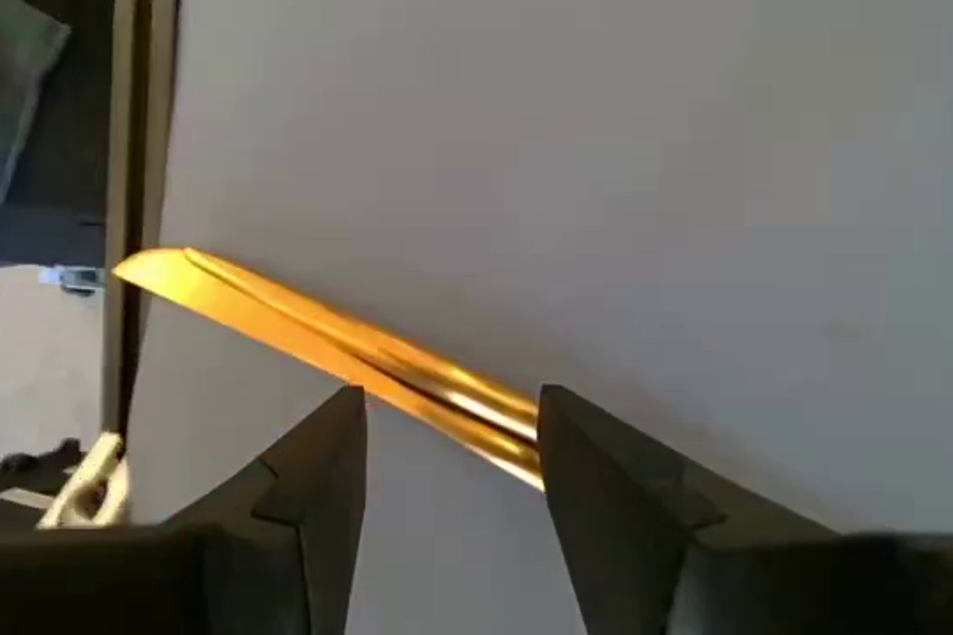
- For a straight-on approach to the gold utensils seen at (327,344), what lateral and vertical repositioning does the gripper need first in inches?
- The move is 1.1 inches left and 0.1 inches up.
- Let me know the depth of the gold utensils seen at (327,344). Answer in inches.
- Around 5.4 inches.
